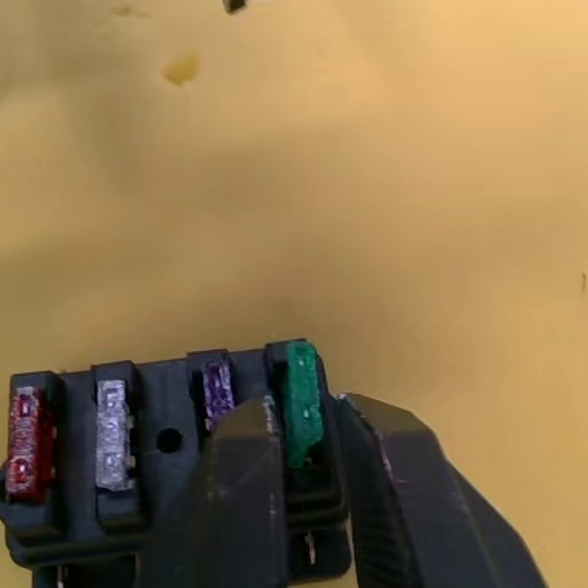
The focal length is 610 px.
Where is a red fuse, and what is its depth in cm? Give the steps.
Pixel: (30, 437)
Edge pixels: (30, 387), (30, 502)
Size in the image = 502 - 387 = 115 px
Real size ~ 2.1 cm
Depth = focal length * real size / size in the image = 610 * 2.1 / 115 = 11.1 cm
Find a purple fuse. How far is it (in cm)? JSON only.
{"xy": [217, 393], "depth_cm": 11.2}
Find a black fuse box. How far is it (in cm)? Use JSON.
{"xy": [77, 534], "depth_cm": 10.5}
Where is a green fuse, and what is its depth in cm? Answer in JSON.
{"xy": [304, 416], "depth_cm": 10.6}
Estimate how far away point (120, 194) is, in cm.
16.0
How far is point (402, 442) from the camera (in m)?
0.08
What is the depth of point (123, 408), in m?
0.11
